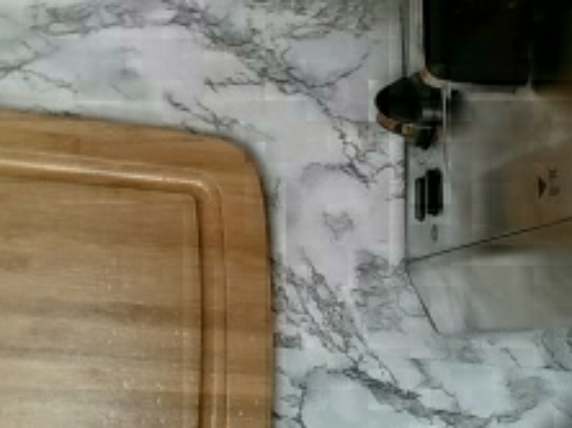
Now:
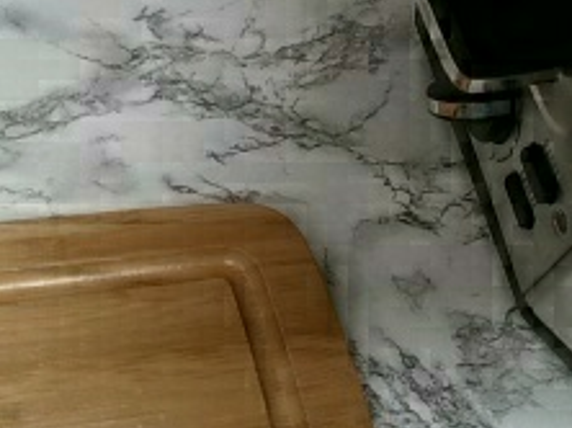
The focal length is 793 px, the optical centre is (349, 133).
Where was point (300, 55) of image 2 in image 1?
[300, 8]
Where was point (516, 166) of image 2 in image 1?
[424, 175]
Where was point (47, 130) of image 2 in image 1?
[83, 32]
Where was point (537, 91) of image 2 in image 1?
[446, 135]
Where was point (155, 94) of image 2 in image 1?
[174, 18]
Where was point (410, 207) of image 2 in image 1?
[354, 160]
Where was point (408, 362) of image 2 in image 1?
[316, 278]
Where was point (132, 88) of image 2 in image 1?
[156, 9]
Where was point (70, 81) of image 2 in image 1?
out of view
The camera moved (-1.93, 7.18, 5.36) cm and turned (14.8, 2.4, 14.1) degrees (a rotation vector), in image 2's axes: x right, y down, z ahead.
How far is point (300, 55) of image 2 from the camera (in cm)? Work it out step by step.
Match in image 1: (300, 8)
Lens distortion: small
Corrected for the turn = (300, 8) rotated by (-14.8, -2.4, -14.1) degrees = (263, 232)
Shift in y = 232 - 55 = 177 px
Pixels from centre = 232 - 133 = 99 px
Depth = (focal length * move down - pixels from centre * move ahead) / shift = (793 * 7.18 - 99 * 5.36) / 177 = (5693.74 - 530.64) / 177 = 5163.1 / 177 = 29.2 cm
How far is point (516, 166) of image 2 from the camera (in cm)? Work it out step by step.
Match in image 1: (424, 175)
Lens distortion: small
Corrected for the turn = (424, 175) rotated by (-14.8, -2.4, -14.1) degrees = (428, 369)
Shift in y = 369 - 166 = 203 px
Pixels from centre = 369 - 133 = 236 px
Depth = (focal length * move down - pixels from centre * move ahead) / shift = (793 * 7.18 - 236 * 5.36) / 203 = (5693.74 - 1264.96) / 203 = 4428.78 / 203 = 21.8 cm
